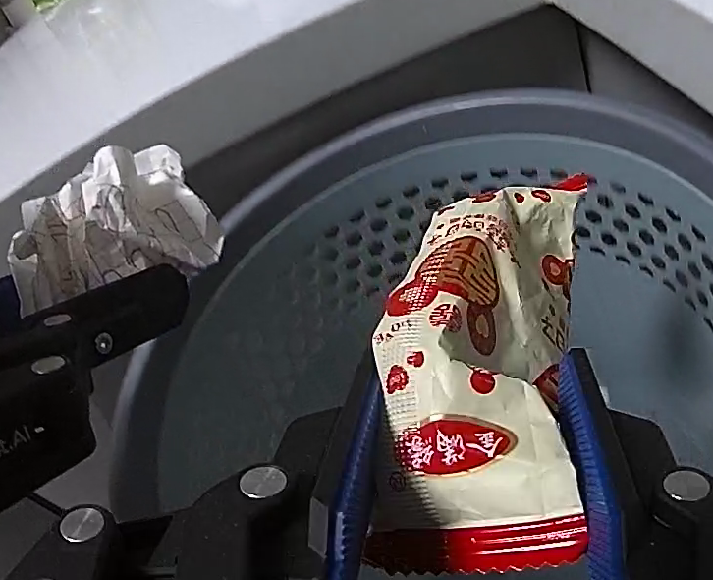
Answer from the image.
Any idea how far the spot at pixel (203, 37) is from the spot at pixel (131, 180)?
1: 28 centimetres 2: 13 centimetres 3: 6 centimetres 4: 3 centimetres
2
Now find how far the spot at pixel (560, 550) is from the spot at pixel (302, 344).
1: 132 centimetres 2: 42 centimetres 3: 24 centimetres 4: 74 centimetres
3
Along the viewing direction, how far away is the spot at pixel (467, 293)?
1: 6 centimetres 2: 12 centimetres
2
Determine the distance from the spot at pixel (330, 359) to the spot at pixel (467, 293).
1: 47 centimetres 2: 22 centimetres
2
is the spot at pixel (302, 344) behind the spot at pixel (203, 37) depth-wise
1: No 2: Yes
2
